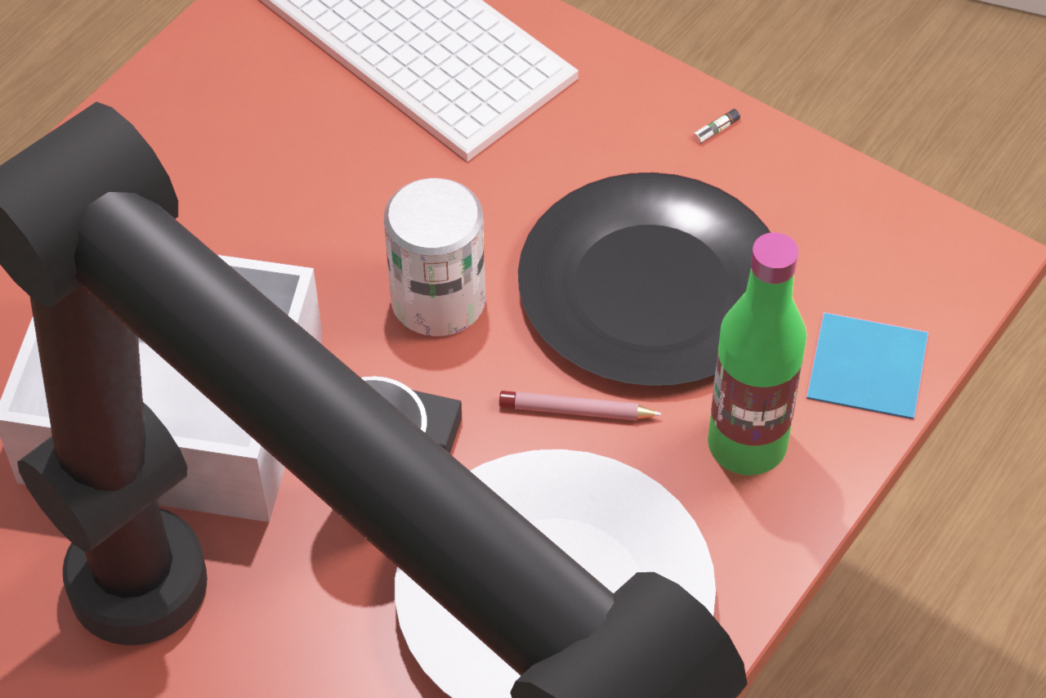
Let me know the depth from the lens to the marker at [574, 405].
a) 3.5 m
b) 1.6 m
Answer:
b) 1.6 m
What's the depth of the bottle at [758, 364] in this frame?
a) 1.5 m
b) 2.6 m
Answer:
a) 1.5 m
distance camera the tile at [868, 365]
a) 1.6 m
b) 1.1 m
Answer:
a) 1.6 m
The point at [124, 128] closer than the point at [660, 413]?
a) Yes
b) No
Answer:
a) Yes
